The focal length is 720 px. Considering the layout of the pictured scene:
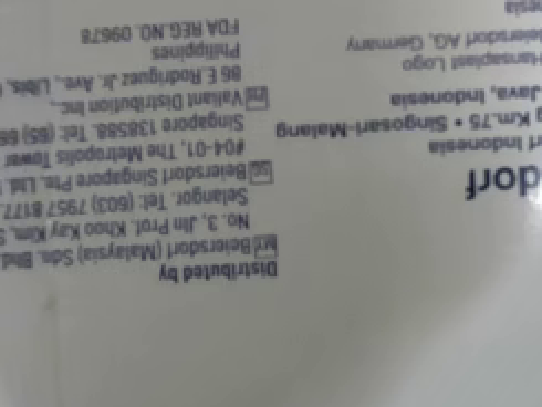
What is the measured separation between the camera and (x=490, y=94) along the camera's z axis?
0.056 metres

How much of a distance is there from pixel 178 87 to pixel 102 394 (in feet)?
0.087

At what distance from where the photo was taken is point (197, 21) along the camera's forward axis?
0.190 ft

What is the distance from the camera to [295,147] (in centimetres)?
5.8

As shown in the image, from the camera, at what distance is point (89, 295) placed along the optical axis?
0.206 feet

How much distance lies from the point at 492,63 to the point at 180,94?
2.5cm

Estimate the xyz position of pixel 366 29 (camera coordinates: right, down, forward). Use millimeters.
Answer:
(8, -14, 56)

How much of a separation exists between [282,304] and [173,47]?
0.89 inches

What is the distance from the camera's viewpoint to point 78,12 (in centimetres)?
5.9

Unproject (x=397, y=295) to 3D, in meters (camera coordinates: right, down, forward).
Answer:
(0.011, 0.008, 0.060)

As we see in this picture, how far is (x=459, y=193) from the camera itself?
0.057 meters

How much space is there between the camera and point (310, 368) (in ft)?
0.202

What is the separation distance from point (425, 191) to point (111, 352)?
0.029m

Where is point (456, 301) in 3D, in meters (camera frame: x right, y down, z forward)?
(0.016, 0.008, 0.059)

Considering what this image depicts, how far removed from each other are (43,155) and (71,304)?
12mm

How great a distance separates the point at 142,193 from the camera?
61 millimetres

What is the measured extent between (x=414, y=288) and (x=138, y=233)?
0.023 meters

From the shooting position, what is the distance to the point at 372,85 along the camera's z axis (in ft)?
0.186
